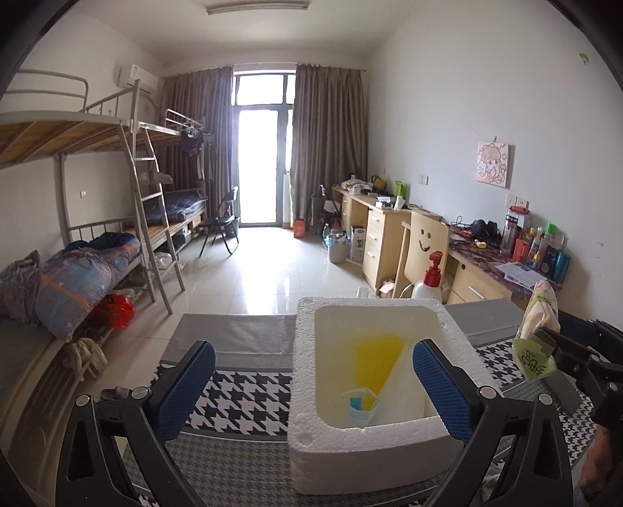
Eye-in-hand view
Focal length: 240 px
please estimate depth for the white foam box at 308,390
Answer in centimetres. The camera is 15.6 centimetres from the white foam box at 308,390.
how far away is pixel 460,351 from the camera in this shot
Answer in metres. Looks like 0.189 metres.
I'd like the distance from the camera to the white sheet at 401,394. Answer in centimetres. The depth is 23.2 centimetres.
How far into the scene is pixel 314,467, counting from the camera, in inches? I'd say 4.9 inches.
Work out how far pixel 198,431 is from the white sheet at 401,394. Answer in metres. About 0.265 metres, straight-line.
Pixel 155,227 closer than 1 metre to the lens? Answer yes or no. no
